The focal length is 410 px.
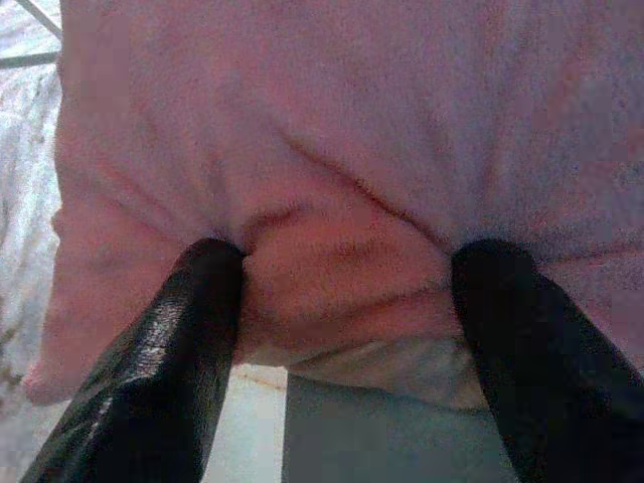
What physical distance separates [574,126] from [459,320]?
0.046 metres

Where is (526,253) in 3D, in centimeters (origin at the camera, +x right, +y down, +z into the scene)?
(4.2, 0.3, 8.7)

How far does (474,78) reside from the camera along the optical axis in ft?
0.258

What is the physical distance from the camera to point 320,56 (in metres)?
0.081

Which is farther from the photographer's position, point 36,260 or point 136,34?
point 36,260

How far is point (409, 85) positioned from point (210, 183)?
4.9 cm

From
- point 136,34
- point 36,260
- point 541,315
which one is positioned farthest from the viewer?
point 36,260

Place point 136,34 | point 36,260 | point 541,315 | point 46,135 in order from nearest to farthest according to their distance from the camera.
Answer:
point 541,315 → point 136,34 → point 36,260 → point 46,135

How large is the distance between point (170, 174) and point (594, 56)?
0.092m

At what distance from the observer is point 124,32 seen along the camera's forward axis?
0.301 ft

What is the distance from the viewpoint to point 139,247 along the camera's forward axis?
10.8 cm

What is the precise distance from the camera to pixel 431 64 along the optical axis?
0.255 feet

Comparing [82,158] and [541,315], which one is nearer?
[541,315]

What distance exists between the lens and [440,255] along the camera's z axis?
9.1 cm

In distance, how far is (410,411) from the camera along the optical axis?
0.095 m

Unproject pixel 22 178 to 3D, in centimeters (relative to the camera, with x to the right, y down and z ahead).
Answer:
(-50.1, -10.0, 67.2)

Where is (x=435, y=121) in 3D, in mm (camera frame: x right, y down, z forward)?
(21, -23, 81)

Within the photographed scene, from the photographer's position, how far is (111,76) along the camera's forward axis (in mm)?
97

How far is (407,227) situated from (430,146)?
1.8 centimetres

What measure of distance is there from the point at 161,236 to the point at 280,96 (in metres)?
0.050

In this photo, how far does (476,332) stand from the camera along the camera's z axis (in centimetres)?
8.3

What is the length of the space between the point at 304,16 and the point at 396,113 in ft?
0.084

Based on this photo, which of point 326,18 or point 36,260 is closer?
point 326,18
